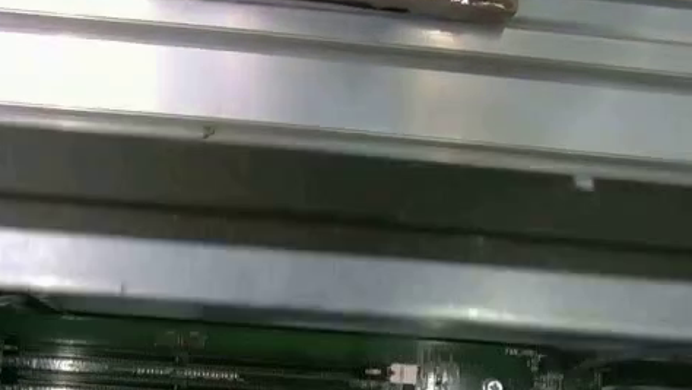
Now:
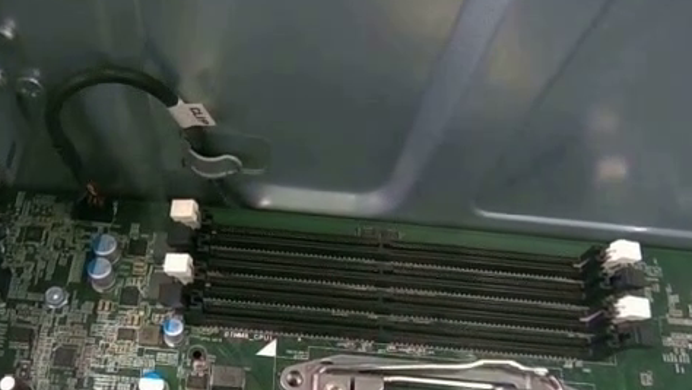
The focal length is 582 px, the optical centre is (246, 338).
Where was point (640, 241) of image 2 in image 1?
[438, 339]
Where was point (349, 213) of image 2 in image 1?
[153, 316]
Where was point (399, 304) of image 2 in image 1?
out of view
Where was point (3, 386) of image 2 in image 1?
out of view
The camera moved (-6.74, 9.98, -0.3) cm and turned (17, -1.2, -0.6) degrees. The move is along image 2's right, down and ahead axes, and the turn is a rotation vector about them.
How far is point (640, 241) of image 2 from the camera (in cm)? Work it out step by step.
Match in image 1: (438, 339)
Lens distortion: small
Without the rotation = (438, 339) rotated by (-17, 1.2, 0.6) degrees = (460, 520)
Parallax in y = 520 - 241 = 279 px
Pixels from centre = 520 - 338 = 182 px
Depth = (focal length × move down - pixels from centre × move ahead) / parallax = (582 × 9.98 - 182 × (-0.3)) / 279 = (5808.36 - (-54.6)) / 279 = 5862.96 / 279 = 21.0 cm
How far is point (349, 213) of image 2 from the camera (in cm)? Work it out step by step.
Match in image 1: (153, 316)
Lens distortion: small
Without the rotation = (153, 316) rotated by (-17, 1.2, 0.6) degrees = (162, 491)
Parallax in y = 491 - 213 = 278 px
Pixels from centre = 491 - 338 = 153 px
Depth = (focal length × move down - pixels from centre × move ahead) / parallax = (582 × 9.98 - 153 × (-0.3)) / 278 = (5808.36 - (-45.9)) / 278 = 5854.26 / 278 = 21.1 cm
